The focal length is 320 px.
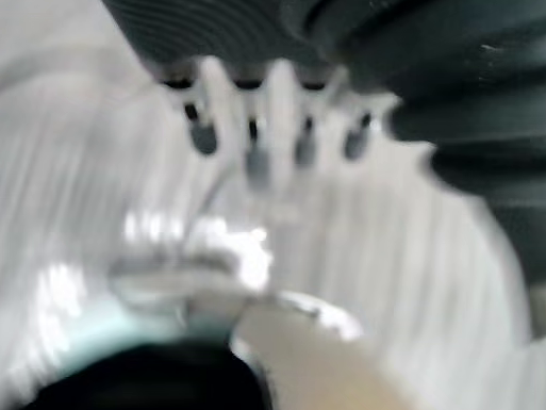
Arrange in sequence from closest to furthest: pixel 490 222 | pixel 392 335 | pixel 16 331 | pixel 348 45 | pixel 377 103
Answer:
1. pixel 348 45
2. pixel 490 222
3. pixel 377 103
4. pixel 16 331
5. pixel 392 335

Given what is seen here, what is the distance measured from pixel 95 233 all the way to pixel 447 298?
30.37 inches

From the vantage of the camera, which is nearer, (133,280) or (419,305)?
(133,280)

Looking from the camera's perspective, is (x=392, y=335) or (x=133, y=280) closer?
(x=133, y=280)

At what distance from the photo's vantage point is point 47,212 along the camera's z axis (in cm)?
53.8

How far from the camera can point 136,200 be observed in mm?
577

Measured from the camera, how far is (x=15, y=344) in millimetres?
491

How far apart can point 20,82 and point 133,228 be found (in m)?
0.313

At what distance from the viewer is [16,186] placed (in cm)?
53.3

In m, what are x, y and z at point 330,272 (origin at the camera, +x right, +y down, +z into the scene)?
(0.123, 0.144, 0.681)

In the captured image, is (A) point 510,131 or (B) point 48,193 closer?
(A) point 510,131

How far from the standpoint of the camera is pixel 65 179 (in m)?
0.553

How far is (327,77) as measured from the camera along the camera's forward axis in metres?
0.101

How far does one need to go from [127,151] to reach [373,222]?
0.520 m

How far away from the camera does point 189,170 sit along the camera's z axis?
60.4 centimetres

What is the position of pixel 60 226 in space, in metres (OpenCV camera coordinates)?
(-0.365, 0.037, 0.540)

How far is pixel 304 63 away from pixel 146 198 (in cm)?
54.6

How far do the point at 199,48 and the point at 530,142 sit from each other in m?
0.081

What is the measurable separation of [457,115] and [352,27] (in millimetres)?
29

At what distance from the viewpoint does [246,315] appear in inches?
11.56

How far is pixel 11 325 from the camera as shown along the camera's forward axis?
49.5 centimetres

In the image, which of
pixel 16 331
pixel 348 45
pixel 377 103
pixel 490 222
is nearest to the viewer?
pixel 348 45

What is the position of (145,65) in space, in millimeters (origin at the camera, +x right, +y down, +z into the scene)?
(-38, -42, 98)
